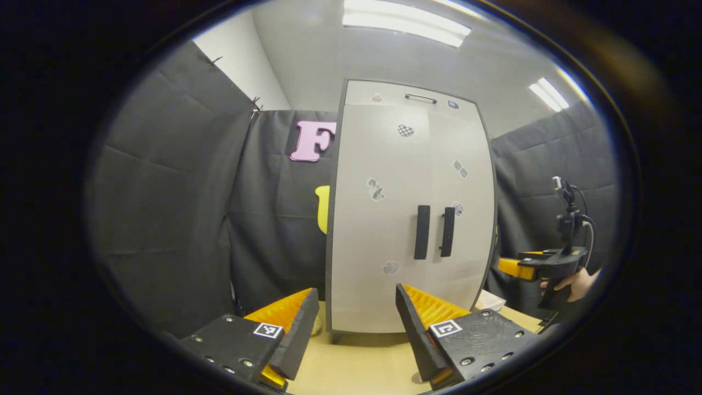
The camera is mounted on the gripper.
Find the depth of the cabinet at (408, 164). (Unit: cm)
That's 41.7 cm.

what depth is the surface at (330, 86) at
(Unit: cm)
Looks like 195.5 cm.

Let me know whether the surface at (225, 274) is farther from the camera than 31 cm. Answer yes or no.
Yes.

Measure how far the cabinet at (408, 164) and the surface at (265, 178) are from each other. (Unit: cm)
approx 86.8 cm

